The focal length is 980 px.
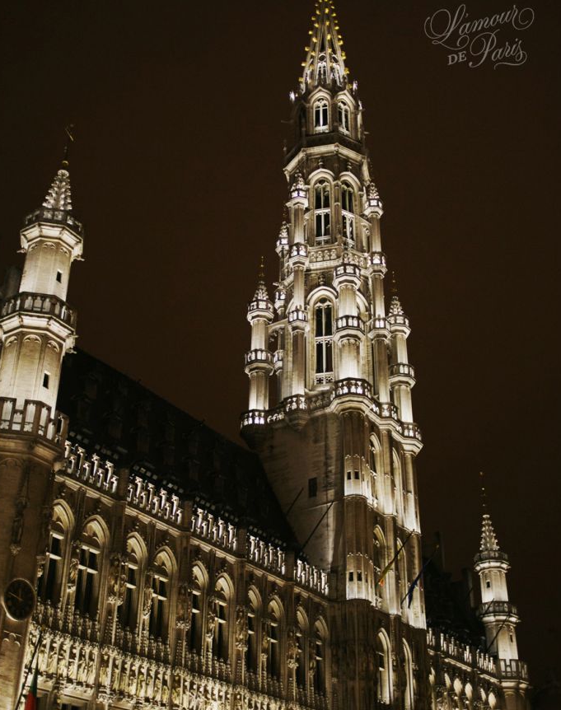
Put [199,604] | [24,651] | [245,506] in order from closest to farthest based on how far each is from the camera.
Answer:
[24,651]
[199,604]
[245,506]

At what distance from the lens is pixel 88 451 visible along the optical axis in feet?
148

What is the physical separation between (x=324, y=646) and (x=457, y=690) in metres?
16.5

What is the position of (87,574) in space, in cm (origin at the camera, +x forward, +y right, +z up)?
(4109, -804, -915)

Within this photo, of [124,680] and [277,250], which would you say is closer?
[124,680]

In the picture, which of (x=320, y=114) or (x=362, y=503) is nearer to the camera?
(x=362, y=503)

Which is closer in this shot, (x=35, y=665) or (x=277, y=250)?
(x=35, y=665)

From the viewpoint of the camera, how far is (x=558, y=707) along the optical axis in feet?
257

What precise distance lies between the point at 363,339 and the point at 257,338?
794 centimetres

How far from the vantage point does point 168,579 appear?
44.9 meters

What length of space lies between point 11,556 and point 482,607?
48941 mm

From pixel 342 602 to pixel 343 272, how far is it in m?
22.1

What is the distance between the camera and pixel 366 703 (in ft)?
171

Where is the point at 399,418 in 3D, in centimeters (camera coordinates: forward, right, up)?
(6648, 807, -431)

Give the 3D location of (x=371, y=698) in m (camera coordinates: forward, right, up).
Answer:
(52.51, 4.87, -18.31)

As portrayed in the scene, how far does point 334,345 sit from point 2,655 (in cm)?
3430

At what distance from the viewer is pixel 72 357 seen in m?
51.7

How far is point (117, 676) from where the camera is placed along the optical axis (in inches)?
1577

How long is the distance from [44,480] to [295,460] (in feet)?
83.1

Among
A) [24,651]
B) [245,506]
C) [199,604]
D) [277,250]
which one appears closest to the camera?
[24,651]

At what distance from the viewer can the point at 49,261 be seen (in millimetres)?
43499

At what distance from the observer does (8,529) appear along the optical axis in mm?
36315

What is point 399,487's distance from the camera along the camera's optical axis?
6314 cm
